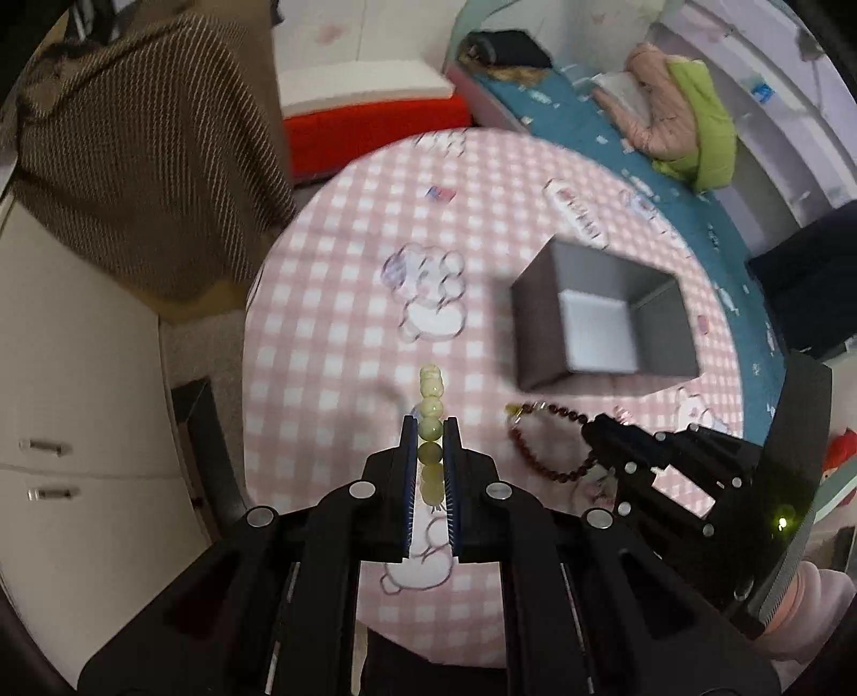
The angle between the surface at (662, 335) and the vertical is 2 degrees.
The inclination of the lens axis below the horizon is 69 degrees.
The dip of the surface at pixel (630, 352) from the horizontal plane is 1 degree.
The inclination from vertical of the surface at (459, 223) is 90 degrees.
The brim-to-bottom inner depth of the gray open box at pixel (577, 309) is 65 millimeters.
